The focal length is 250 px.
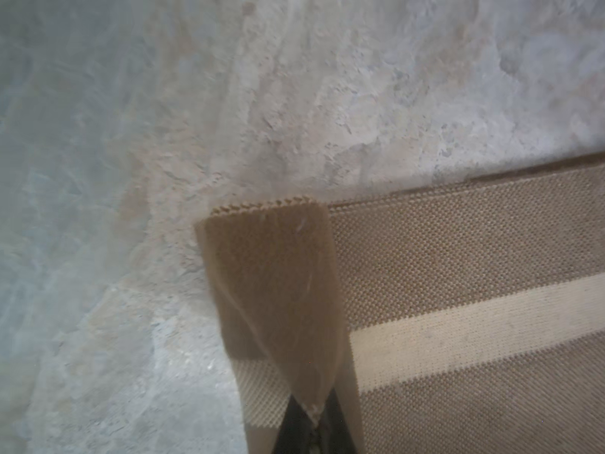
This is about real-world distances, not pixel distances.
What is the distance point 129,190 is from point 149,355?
0.236 ft

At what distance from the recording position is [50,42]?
0.359 ft

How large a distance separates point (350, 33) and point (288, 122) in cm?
4.7

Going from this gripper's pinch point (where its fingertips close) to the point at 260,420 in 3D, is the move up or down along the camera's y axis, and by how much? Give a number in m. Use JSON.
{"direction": "down", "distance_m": 0.032}

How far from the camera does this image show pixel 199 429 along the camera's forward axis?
127 mm

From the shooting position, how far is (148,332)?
12.1cm

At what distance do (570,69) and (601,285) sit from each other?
0.346 feet

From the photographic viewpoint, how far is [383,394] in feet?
0.403

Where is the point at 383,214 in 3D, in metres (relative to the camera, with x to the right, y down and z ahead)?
(0.039, -0.005, 0.119)

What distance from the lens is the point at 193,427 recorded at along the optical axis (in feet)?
0.417

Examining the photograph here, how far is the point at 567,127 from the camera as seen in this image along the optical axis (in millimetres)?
127

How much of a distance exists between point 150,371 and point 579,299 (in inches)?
8.45

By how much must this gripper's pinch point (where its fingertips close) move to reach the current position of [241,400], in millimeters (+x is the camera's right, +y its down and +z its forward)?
(-35, 26, 31)

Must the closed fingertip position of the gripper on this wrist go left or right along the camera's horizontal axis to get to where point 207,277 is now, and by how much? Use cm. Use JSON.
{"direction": "left", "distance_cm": 4.9}

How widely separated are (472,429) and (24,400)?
21.7 centimetres

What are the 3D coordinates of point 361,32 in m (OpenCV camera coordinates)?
(0.027, -0.083, 0.117)

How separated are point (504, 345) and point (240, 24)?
188 mm

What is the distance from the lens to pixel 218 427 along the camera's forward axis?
0.128 m

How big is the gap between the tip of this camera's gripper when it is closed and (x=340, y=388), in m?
0.030

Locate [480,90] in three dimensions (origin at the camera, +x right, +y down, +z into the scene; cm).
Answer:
(8.9, -6.4, 12.3)

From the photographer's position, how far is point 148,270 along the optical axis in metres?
0.119

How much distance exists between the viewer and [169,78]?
0.373ft
